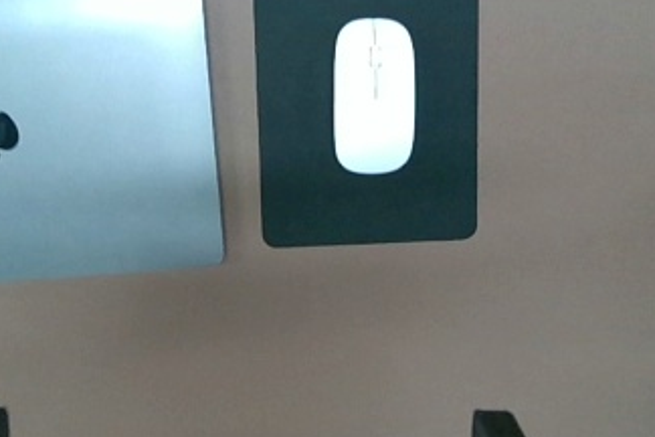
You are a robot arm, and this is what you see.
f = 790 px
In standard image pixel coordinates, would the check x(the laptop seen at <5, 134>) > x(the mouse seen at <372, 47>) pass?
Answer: no
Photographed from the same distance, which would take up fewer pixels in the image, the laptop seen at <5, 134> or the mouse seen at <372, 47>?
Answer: the mouse
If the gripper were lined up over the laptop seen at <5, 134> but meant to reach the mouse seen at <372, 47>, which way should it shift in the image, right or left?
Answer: right
